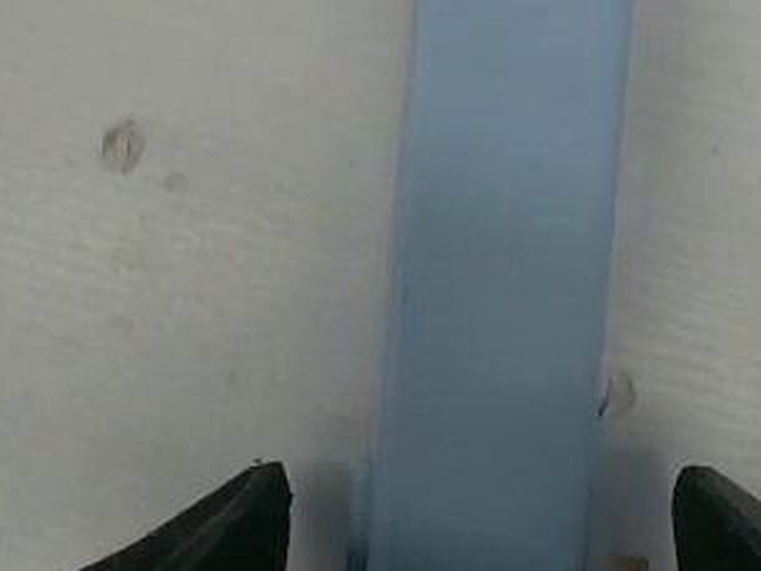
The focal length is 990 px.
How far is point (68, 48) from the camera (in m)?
0.158
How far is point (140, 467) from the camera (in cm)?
15.9
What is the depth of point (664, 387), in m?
0.159
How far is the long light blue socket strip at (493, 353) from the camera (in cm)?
12.8
